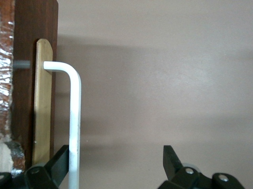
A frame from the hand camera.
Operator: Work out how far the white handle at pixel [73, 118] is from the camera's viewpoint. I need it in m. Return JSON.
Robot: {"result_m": 0.14}
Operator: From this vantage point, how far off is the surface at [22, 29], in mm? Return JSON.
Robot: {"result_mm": 114}
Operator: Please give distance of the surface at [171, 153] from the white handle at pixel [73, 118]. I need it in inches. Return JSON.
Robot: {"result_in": 4}
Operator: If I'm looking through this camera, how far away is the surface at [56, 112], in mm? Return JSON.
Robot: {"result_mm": 284}
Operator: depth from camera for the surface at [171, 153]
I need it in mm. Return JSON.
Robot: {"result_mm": 131}
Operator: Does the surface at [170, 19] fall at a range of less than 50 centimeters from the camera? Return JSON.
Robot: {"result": true}
